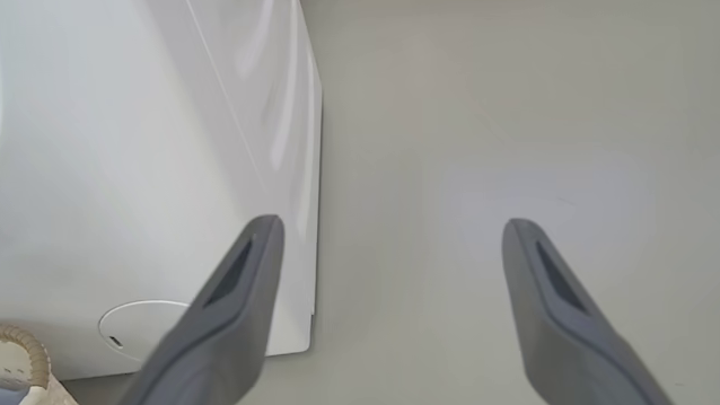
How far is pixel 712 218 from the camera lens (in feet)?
1.726

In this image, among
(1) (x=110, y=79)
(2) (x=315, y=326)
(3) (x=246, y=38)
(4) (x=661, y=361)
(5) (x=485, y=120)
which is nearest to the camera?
(1) (x=110, y=79)

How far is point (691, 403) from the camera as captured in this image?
0.424m

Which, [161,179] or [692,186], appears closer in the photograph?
[161,179]

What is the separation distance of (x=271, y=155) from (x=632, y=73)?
1.659 feet

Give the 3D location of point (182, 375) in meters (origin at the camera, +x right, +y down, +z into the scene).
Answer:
(-0.021, 0.020, 0.069)

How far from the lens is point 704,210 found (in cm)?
53.3

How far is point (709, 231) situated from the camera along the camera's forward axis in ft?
1.695

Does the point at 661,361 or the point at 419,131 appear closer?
the point at 661,361

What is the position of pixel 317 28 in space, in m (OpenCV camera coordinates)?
(-0.070, -0.282, 0.887)

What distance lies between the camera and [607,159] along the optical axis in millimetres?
599

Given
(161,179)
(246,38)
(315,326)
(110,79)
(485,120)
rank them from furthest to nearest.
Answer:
1. (485,120)
2. (315,326)
3. (246,38)
4. (161,179)
5. (110,79)

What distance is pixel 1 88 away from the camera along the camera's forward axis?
0.908 ft

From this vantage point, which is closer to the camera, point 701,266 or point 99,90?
point 99,90

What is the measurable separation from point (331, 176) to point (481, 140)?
18.2 centimetres

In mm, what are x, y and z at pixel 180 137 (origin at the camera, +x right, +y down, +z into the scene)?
(-97, -35, 299)

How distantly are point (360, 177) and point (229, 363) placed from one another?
0.568 m

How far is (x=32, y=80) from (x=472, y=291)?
39.0 cm

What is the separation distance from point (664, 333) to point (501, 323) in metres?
0.131

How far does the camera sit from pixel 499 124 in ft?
2.191

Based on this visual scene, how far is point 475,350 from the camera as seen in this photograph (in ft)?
1.590

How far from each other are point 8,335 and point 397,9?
2.312 feet

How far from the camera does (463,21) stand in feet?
2.735
